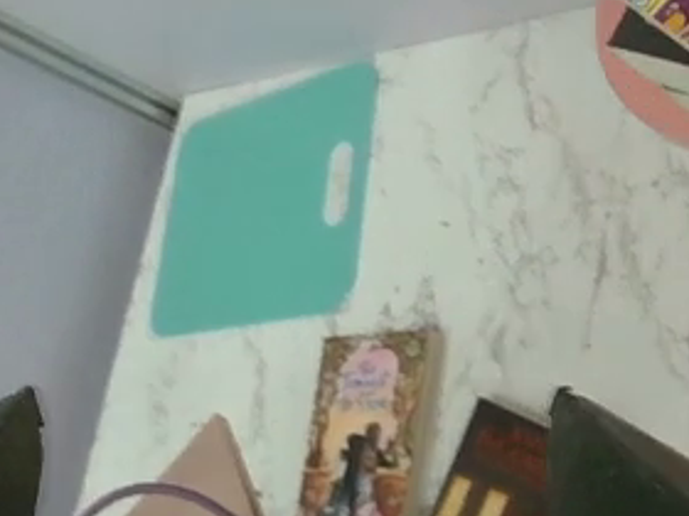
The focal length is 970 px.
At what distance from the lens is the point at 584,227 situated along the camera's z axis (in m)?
0.70

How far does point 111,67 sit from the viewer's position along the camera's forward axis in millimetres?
1092

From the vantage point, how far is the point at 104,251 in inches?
44.11

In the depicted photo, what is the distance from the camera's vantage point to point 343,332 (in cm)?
83.2

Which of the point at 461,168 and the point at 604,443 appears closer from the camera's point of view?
the point at 604,443

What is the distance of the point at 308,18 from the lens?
882 mm

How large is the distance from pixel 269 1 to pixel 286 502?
17.42 inches

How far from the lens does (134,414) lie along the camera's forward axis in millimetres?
1008

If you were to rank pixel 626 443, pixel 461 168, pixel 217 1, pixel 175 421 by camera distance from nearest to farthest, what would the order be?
1. pixel 626 443
2. pixel 461 168
3. pixel 217 1
4. pixel 175 421

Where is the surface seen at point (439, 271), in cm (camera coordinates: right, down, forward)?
(7.6, 1.1, 77.9)

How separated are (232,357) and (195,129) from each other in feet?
1.00

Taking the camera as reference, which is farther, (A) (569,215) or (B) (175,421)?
(B) (175,421)

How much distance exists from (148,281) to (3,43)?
0.981ft

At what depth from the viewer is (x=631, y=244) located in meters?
0.67

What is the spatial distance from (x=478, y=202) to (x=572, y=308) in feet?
0.43

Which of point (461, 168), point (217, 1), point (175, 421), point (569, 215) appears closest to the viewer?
point (569, 215)

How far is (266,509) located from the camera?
829 millimetres

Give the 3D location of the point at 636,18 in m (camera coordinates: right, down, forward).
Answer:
(0.067, -0.055, 0.225)

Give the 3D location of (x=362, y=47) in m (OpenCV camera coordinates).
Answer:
(0.017, -0.199, 0.921)

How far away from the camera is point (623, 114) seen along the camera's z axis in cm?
70.6

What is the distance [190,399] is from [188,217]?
213 millimetres

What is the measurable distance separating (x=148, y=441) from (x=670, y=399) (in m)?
0.56

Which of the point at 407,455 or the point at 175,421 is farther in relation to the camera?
the point at 175,421
